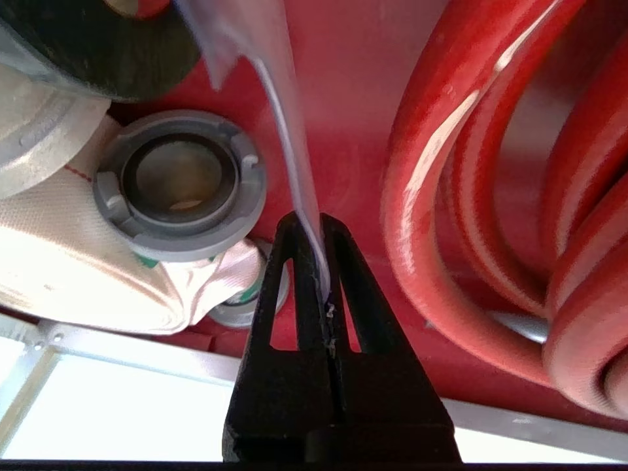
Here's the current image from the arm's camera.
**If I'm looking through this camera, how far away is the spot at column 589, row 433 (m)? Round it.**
Approximately 0.38 m.

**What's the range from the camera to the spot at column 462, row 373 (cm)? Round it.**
Looks like 46 cm.

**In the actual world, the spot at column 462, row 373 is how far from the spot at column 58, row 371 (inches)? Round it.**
17 in

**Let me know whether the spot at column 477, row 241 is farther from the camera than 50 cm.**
No

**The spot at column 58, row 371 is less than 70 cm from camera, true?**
Yes

